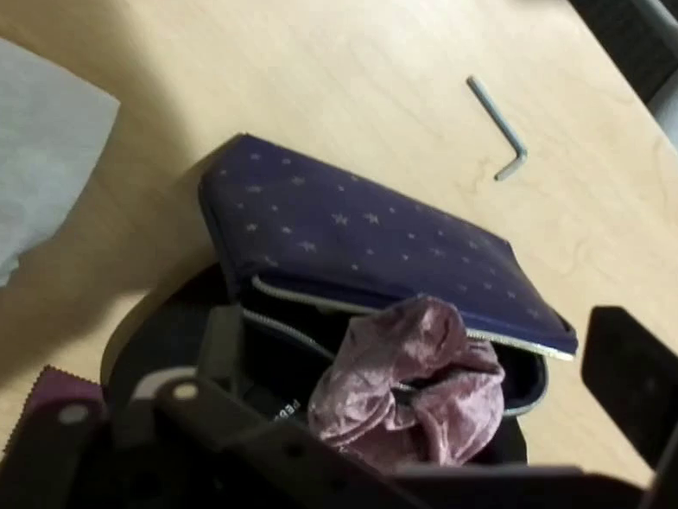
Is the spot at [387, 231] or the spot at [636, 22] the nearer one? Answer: spot at [387, 231]
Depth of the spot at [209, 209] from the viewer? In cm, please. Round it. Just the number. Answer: 29
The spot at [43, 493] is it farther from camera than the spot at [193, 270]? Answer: no
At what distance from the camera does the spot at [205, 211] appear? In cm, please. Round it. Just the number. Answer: 29
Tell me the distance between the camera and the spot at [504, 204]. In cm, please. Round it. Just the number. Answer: 38
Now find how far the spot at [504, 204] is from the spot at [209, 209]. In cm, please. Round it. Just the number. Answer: 18
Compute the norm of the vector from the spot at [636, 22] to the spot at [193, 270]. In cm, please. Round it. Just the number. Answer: 105
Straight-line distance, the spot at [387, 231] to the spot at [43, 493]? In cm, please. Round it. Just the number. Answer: 23
